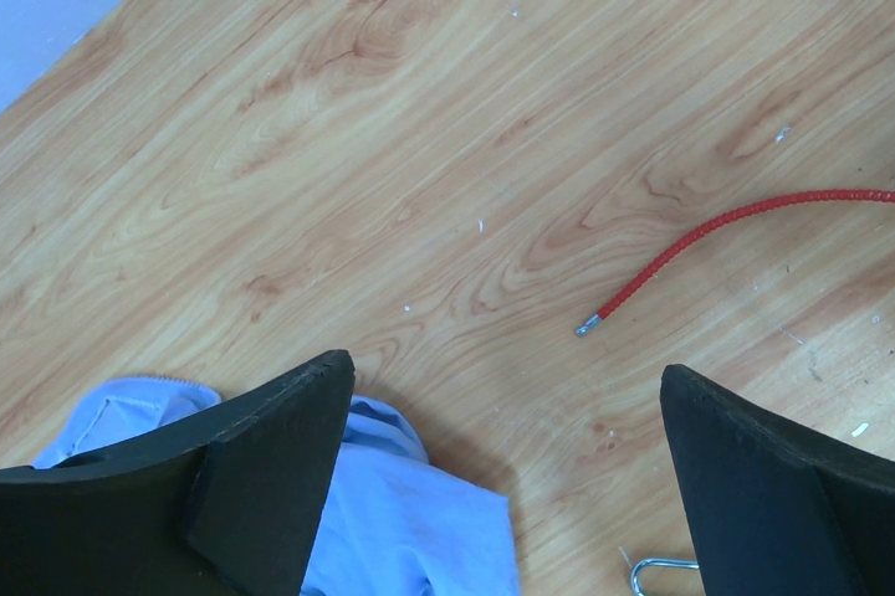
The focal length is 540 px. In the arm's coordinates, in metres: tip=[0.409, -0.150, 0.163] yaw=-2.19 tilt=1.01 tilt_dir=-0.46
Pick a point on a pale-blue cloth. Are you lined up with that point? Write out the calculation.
Pale-blue cloth: at (415, 530)
Going straight down, the gripper lands at: (574, 369)
Offset right in the image ≈ -0.063 m
Offset up in the image ≈ -0.073 m
Image right, in the arm's axes = (cos(yaw), sin(yaw)) = (cos(-2.19), sin(-2.19)) = (-0.580, -0.814)
Image up, in the arm's axes = (-sin(yaw), cos(yaw)) = (0.814, -0.580)
Move = offset right * image right + offset up * image up = -0.063 * (-0.580, -0.814) + (-0.073) * (0.814, -0.580) = (-0.023, 0.094) m
Target = tip + move = (0.409, -0.150) + (-0.023, 0.094) = (0.386, -0.056) m
Distance to move = sqrt((-0.023)^2 + 0.094^2) = 0.097 m
Lined up (within 0.02 m)? 0.097 >= 0.02, so no
